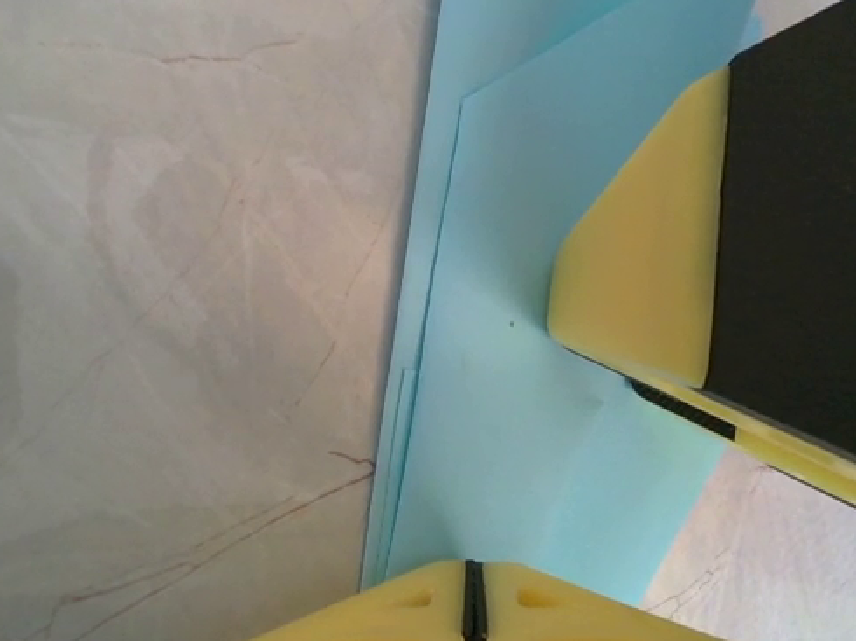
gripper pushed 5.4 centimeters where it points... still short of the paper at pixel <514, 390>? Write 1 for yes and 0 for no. 0
